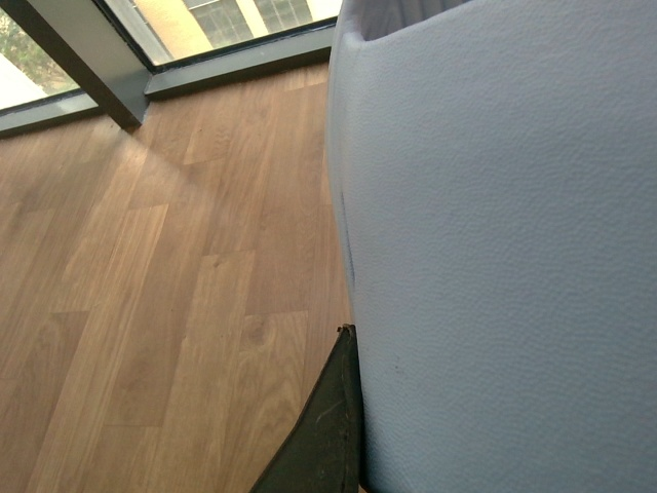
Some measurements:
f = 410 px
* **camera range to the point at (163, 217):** 90.7 cm
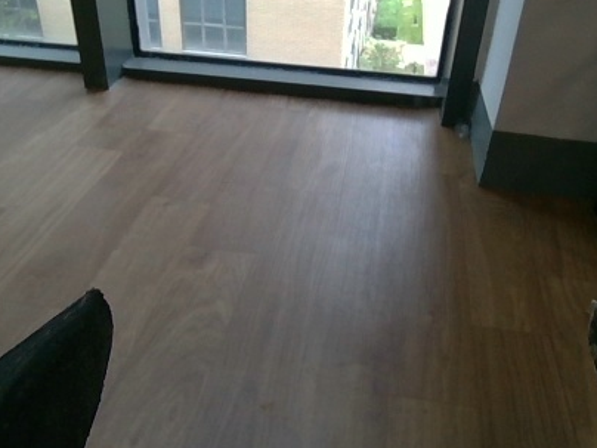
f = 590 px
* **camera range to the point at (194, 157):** 112.5 cm
